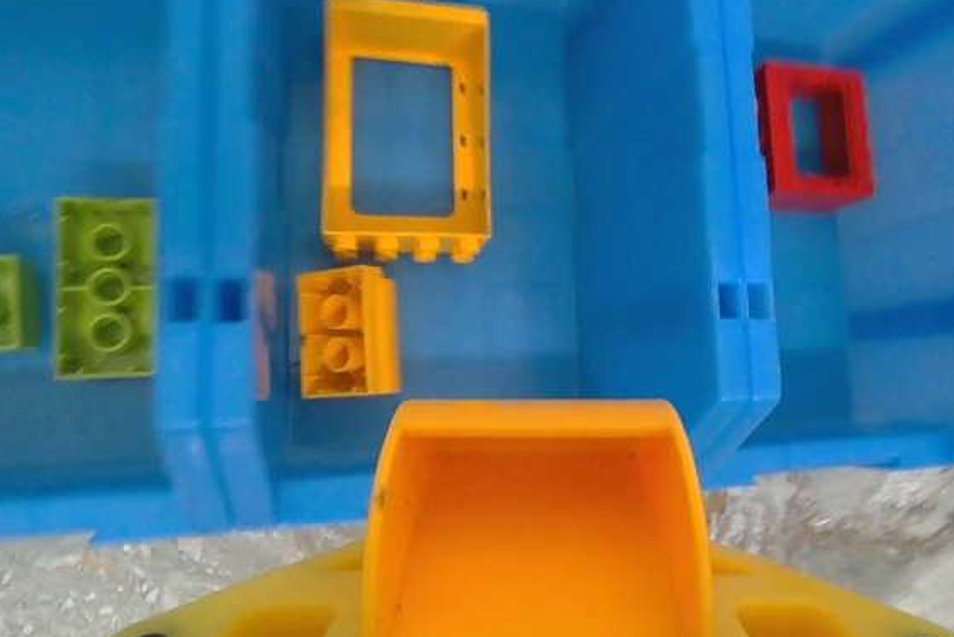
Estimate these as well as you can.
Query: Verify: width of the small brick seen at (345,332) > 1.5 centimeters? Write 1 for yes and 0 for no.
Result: 1
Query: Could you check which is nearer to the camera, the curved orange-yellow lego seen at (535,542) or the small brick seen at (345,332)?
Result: the curved orange-yellow lego
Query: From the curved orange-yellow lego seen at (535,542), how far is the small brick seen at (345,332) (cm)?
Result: 19.2 centimeters
